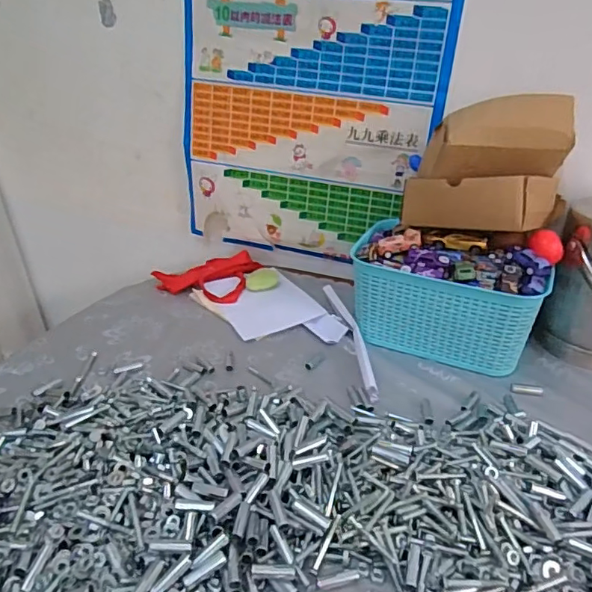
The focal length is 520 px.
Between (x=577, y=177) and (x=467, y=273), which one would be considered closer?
(x=467, y=273)

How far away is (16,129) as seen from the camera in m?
1.194

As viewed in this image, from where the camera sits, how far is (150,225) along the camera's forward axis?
46.75 inches

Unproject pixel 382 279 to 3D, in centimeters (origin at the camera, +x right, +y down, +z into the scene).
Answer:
(12.4, -2.3, 74.9)

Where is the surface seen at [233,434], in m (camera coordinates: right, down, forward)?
(-0.070, 0.156, 0.585)

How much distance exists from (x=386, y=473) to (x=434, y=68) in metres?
0.611

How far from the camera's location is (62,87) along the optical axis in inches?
43.46

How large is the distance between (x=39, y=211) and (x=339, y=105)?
832mm

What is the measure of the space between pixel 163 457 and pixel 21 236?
3.300ft

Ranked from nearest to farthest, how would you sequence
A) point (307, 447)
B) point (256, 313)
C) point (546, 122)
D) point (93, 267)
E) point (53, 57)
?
point (307, 447) < point (546, 122) < point (256, 313) < point (53, 57) < point (93, 267)

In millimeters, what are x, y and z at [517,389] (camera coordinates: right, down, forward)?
(304, 128, 716)

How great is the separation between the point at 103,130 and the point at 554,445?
1033 mm

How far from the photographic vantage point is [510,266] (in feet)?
2.329

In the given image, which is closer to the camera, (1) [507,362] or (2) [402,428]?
(2) [402,428]

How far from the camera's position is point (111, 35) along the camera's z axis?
1000 mm

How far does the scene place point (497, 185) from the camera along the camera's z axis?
69.2 cm

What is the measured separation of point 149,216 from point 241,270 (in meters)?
0.316

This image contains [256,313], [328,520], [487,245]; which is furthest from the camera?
[256,313]

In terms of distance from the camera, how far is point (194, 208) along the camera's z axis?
3.523 ft

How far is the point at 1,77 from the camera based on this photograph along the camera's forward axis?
3.757 ft

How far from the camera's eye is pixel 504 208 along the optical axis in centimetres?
69.4

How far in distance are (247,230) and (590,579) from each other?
30.56 inches

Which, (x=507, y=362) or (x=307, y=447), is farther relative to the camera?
(x=507, y=362)
